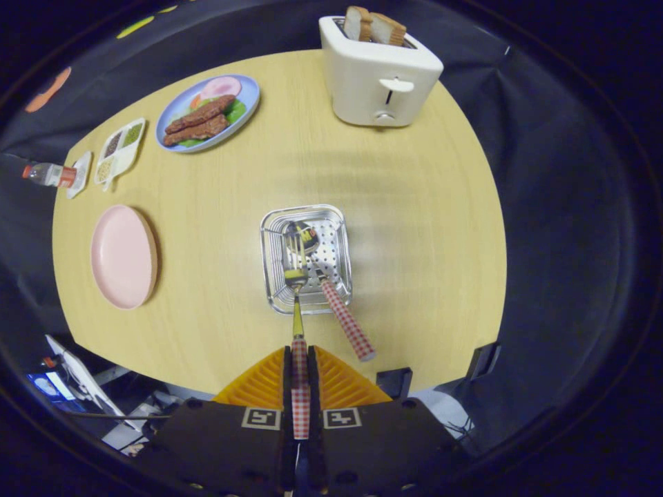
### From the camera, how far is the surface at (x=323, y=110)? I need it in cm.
29.4

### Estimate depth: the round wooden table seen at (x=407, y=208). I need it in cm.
30.4

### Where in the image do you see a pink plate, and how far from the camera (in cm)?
(x=124, y=256), 28.3 cm

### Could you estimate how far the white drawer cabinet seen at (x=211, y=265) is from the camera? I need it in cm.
not in view

